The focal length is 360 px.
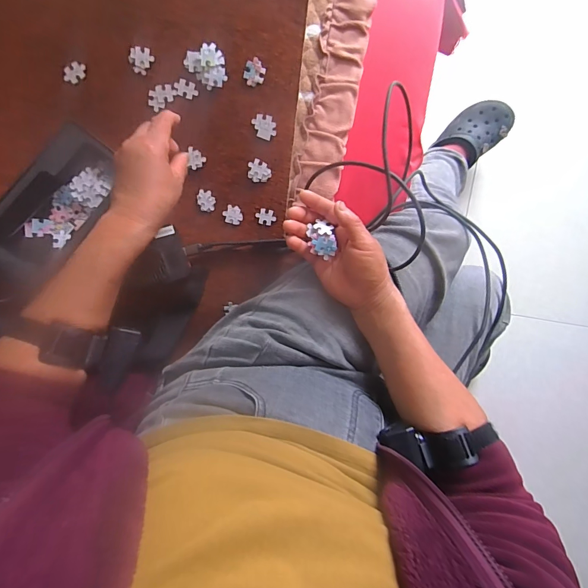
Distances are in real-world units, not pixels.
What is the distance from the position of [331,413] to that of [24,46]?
1.830 ft

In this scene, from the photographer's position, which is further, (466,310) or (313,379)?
(466,310)

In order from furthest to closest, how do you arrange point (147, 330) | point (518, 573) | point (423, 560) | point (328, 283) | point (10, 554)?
point (147, 330) > point (328, 283) > point (518, 573) > point (423, 560) > point (10, 554)

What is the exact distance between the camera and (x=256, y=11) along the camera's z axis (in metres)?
0.417

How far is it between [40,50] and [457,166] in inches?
26.86

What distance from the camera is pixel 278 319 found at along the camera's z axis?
432 mm

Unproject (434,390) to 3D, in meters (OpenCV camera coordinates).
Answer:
(0.144, 0.099, 0.368)

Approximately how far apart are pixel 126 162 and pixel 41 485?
0.952ft

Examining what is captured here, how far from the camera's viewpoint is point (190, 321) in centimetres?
51.2

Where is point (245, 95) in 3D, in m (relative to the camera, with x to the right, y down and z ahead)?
(-0.060, -0.246, 0.445)

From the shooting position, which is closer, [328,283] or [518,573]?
[518,573]

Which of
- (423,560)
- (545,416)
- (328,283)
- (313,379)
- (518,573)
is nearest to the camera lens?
(423,560)

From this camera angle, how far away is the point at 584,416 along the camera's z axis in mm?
945

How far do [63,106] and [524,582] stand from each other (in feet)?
2.178

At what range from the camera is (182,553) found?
19.4 centimetres

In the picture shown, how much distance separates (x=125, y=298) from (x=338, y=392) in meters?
0.295

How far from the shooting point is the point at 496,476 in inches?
13.24

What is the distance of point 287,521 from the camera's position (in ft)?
0.754

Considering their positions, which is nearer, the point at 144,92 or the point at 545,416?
the point at 144,92

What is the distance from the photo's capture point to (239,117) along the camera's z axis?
0.454 meters

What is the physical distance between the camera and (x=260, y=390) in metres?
0.364

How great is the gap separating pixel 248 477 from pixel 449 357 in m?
0.348

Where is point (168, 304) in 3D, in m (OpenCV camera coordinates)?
(-0.173, 0.015, 0.498)
